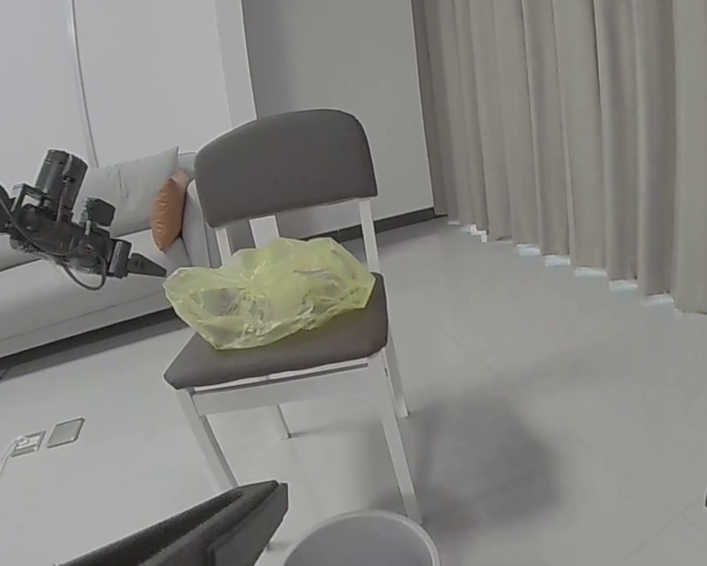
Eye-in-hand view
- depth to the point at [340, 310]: 80 cm
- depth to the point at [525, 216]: 212 cm
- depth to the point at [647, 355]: 115 cm
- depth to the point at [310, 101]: 276 cm
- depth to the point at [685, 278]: 124 cm
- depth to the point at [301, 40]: 263 cm
